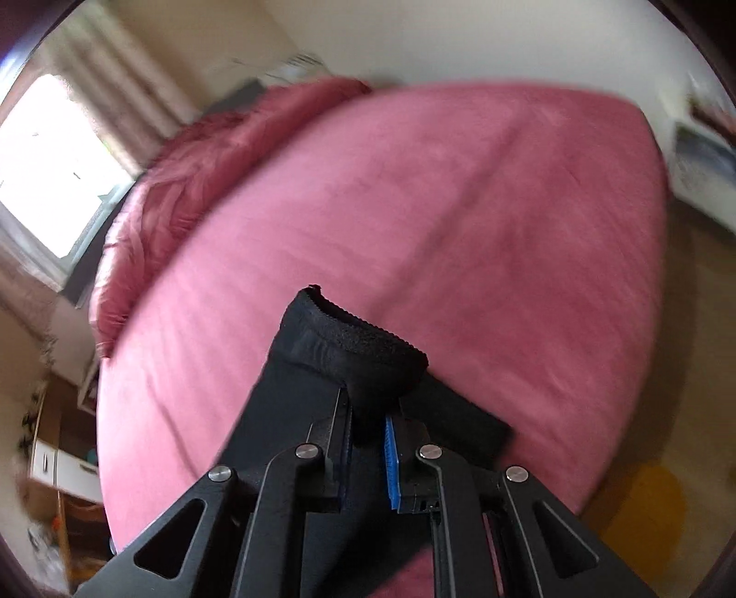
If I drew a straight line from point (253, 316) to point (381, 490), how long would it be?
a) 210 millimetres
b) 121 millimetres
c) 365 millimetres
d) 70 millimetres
c
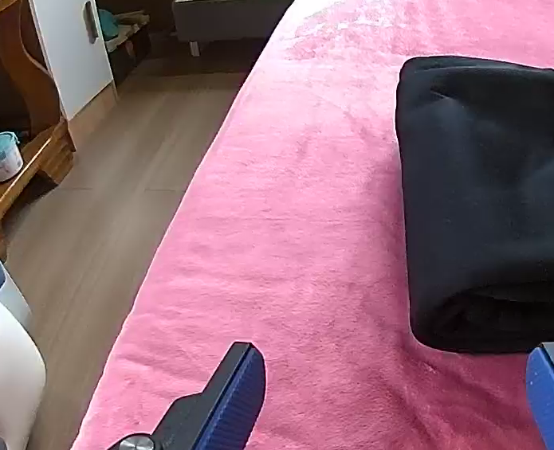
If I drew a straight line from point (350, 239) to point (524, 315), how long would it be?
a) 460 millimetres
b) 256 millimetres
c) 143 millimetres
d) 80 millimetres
c
